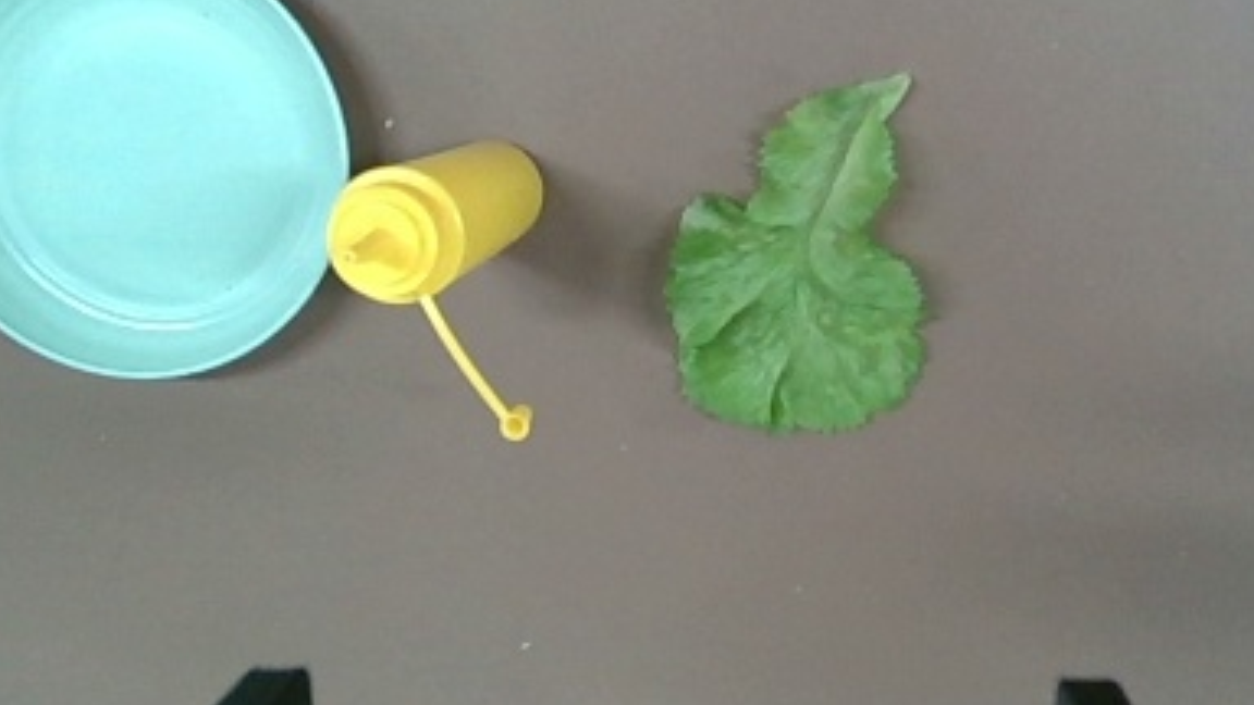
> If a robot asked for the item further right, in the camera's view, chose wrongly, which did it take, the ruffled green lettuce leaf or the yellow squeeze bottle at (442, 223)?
the yellow squeeze bottle
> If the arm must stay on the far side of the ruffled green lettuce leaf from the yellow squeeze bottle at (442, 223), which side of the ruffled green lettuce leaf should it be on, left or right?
right
